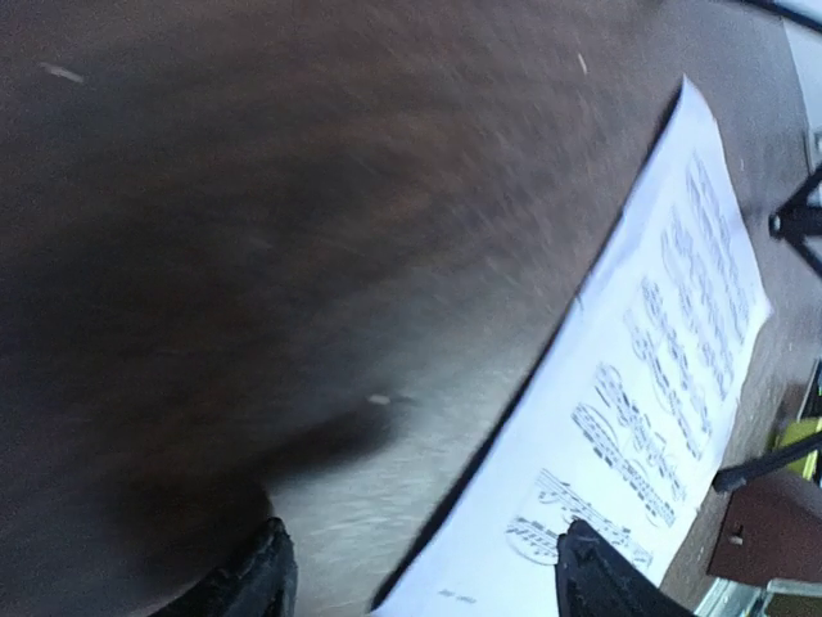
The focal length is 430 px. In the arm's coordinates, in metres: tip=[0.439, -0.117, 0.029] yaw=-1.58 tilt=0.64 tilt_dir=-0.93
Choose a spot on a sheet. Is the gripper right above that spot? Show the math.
Sheet: pixel (612, 442)
Going straight down, the gripper lands at: (385, 509)
Error right in the picture: about 0.106 m
Error up in the picture: about -0.003 m
Picture right, in the arm's axes = (cos(yaw), sin(yaw)) = (cos(-1.58), sin(-1.58)) = (-0.009, -1.000)
Picture up, in the arm's axes = (-sin(yaw), cos(yaw)) = (1.000, -0.009)
Move = error right * picture right + error up * picture up = 0.106 * (-0.009, -1.000) + (-0.003) * (1.000, -0.009) = (-0.004, -0.106) m
Goal = tip + move = (0.439, -0.117) + (-0.004, -0.106) = (0.435, -0.223) m
Distance to move = sqrt((-0.004)^2 + (-0.106)^2) = 0.106 m
Lined up (within 0.02 m)? 0.106 >= 0.02, so no
